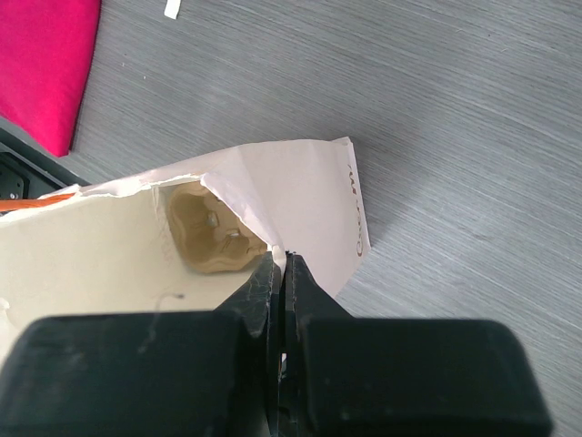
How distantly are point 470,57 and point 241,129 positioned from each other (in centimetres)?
22.9

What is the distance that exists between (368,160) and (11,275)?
301 millimetres

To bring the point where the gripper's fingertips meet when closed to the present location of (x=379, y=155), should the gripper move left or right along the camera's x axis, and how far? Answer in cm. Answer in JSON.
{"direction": "right", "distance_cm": 8.7}

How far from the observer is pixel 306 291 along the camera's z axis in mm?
98

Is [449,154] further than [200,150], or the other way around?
[200,150]

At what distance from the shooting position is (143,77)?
1.376 ft

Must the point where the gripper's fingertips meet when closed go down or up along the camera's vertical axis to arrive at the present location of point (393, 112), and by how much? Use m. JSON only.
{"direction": "up", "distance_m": 0.116}

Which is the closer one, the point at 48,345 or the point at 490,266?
the point at 48,345

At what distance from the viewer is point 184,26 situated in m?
0.383

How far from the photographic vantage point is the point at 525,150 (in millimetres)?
299

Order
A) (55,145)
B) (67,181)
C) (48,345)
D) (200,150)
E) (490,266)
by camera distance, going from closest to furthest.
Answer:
(48,345)
(490,266)
(200,150)
(55,145)
(67,181)

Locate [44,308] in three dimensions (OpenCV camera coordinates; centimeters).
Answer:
(-17.7, 6.4, 25.1)

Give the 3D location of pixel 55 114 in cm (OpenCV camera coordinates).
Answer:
(-30.4, -13.3, 45.3)

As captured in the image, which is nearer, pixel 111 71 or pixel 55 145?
pixel 111 71

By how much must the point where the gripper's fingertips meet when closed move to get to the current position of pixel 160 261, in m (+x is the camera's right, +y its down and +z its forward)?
(-0.116, 0.021, 0.170)

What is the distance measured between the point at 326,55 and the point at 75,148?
1.224ft

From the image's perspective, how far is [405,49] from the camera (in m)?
0.312

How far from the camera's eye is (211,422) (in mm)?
32

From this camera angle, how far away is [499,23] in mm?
282

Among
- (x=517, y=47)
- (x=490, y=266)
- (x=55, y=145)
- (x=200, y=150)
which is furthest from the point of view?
(x=55, y=145)

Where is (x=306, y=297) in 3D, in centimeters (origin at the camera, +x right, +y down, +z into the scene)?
(0.4, 2.1, 9.4)

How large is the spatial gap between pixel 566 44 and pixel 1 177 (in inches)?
28.63

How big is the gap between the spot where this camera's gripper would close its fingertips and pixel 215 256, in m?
0.208

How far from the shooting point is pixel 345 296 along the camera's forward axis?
39.9 cm

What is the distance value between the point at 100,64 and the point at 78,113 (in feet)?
0.255

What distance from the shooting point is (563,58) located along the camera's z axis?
10.78 inches

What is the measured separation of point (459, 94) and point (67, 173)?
524mm
